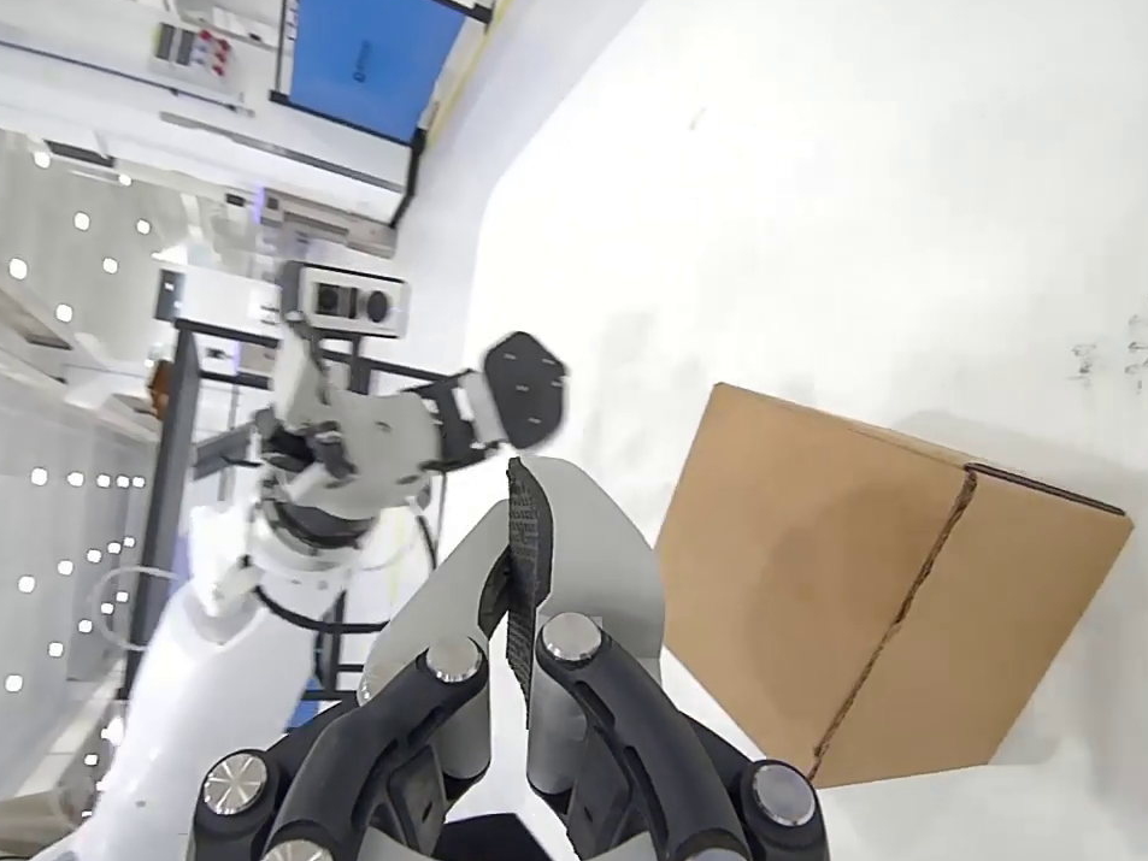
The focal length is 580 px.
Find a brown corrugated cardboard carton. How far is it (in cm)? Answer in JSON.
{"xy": [871, 596], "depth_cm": 12.5}
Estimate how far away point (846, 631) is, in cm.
13.0
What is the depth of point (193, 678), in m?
0.335
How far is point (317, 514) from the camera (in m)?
0.293
